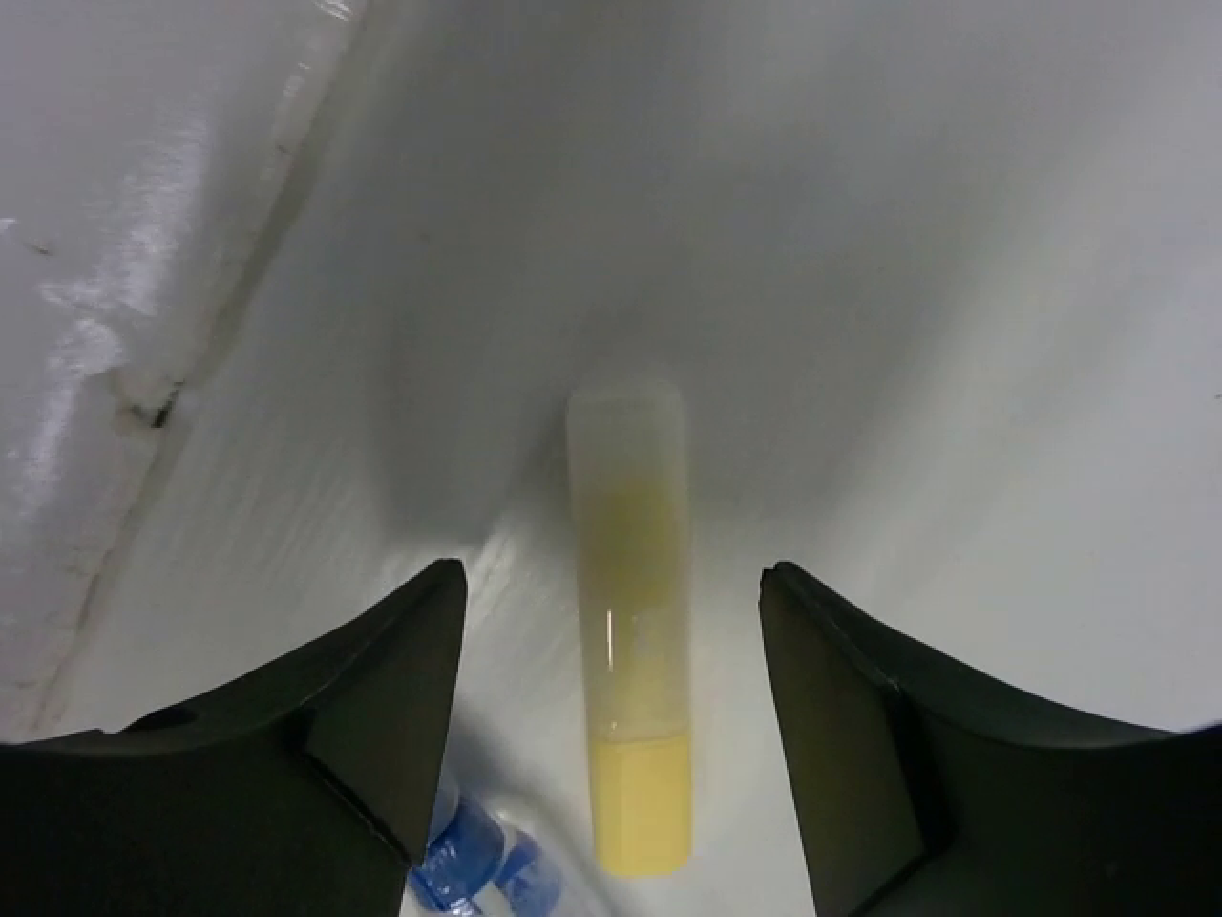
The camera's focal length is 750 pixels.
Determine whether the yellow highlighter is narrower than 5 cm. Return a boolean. True
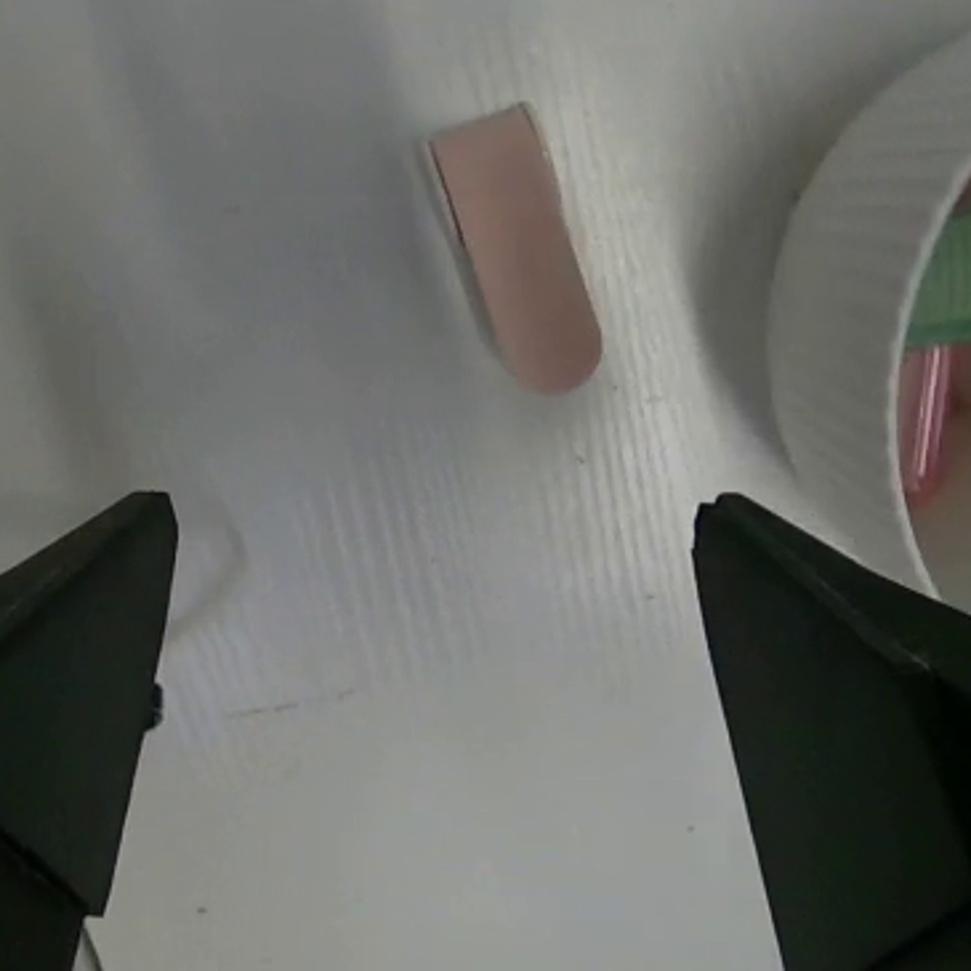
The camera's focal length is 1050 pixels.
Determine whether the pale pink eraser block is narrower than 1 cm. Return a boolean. False
